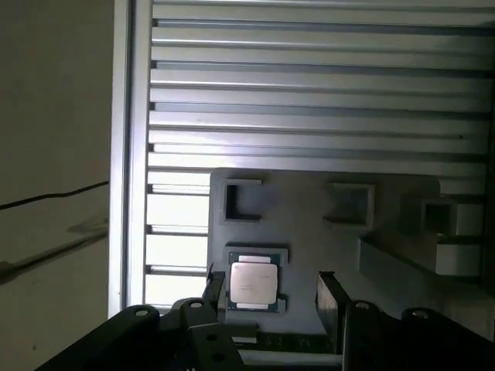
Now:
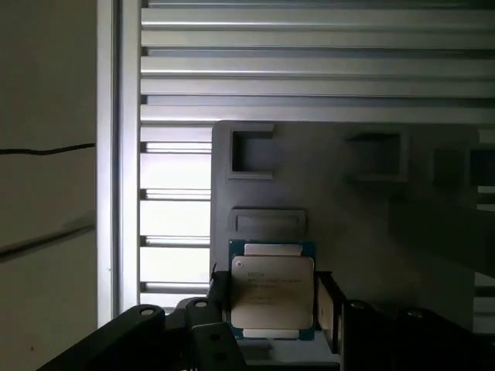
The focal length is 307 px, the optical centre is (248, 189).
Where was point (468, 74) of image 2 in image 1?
[432, 132]
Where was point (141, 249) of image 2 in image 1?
[147, 274]
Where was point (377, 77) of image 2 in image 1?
[354, 133]
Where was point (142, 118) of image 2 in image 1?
[150, 164]
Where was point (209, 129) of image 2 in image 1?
[207, 175]
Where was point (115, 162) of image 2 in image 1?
[126, 201]
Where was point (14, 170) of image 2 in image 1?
[20, 175]
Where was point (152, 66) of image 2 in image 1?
[159, 119]
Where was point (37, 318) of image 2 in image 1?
[40, 319]
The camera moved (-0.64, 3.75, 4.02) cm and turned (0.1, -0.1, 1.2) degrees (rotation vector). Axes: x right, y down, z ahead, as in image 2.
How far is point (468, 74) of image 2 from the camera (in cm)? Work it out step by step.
Match in image 1: (432, 132)
Lens distortion: small
Corrected for the turn = (432, 132) rotated by (-0.1, 0.1, -1.2) degrees = (431, 129)
Disparity in y = 129 - 74 = 55 px
Pixels from centre = 129 - 189 = -60 px
Depth = (focal length * move down - pixels from centre * move ahead) / disparity = (307 * 3.75 - (-60) * 4.02) / 55 = (1151.25 - (-241.2)) / 55 = 1392.45 / 55 = 25.3 cm
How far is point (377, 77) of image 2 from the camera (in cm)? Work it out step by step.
Match in image 1: (354, 133)
Lens distortion: small
Corrected for the turn = (354, 133) rotated by (-0.1, 0.1, -1.2) degrees = (353, 131)
Disparity in y = 131 - 77 = 54 px
Pixels from centre = 131 - 189 = -58 px
Depth = (focal length * move down - pixels from centre * move ahead) / disparity = (307 * 3.75 - (-58) * 4.02) / 54 = (1151.25 - (-233.16)) / 54 = 1384.41 / 54 = 25.6 cm
